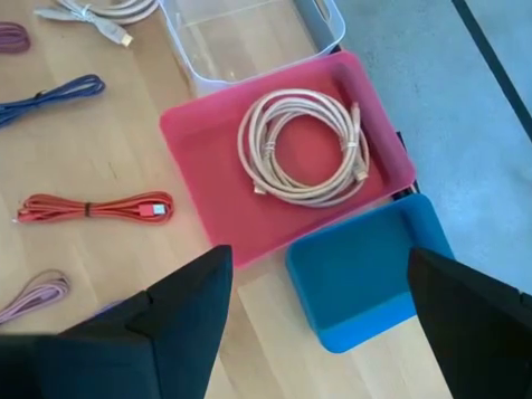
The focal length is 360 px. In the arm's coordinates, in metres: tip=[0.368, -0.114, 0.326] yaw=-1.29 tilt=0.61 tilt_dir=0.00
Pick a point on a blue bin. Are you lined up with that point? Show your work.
Blue bin: at (364, 274)
Where the gripper would land, going straight down: (244, 276)
Error right in the image ≈ 0.154 m
Error up in the image ≈ 0.003 m
Image right, in the arm's axes = (cos(yaw), sin(yaw)) = (cos(-1.29), sin(-1.29)) = (0.277, -0.961)
Image up, in the arm's axes = (-sin(yaw), cos(yaw)) = (0.961, 0.277)
Move = error right × image right + error up × image up = 0.154 × (0.277, -0.961) + 0.003 × (0.961, 0.277) = (0.046, -0.147) m
Target = tip + move = (0.368, -0.114) + (0.046, -0.147) = (0.414, -0.261) m
Length of the move = √(0.046² + (-0.147)²) = 0.154 m
Lined up (within 0.02 m)? 0.154 ≥ 0.02, so no
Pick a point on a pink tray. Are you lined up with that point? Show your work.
Pink tray: at (202, 123)
Where the gripper would land, going straight down: (244, 276)
Error right in the image ≈ -0.058 m
Error up in the image ≈ 0.179 m
Image right, in the arm's axes = (cos(yaw), sin(yaw)) = (cos(-1.29), sin(-1.29)) = (0.277, -0.961)
Image up, in the arm's axes = (-sin(yaw), cos(yaw)) = (0.961, 0.277)
Move = error right × image right + error up × image up = -0.058 × (0.277, -0.961) + 0.179 × (0.961, 0.277) = (0.156, 0.105) m
Target = tip + move = (0.368, -0.114) + (0.156, 0.105) = (0.524, -0.009) m
Length of the move = √(0.156² + 0.105²) = 0.188 m
Lined up (within 0.02 m)? 0.188 ≥ 0.02, so no
